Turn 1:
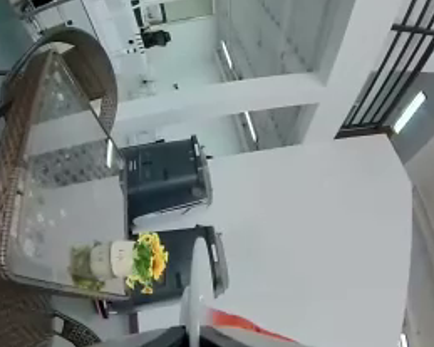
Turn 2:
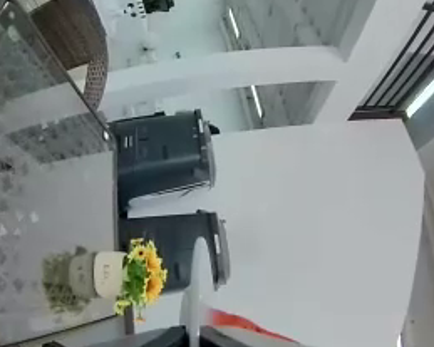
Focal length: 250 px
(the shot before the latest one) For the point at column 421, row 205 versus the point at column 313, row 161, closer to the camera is the point at column 313, row 161.
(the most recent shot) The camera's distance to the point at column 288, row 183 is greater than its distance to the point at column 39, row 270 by 2.2 meters.
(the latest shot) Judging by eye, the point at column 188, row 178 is 2.0 meters from the camera.
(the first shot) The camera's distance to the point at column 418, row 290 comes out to 5.0 meters.
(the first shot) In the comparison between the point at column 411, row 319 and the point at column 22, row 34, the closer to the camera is the point at column 22, row 34.
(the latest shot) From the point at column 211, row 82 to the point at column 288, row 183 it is 1.3 meters.
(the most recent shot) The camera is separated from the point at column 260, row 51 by 2.1 meters.
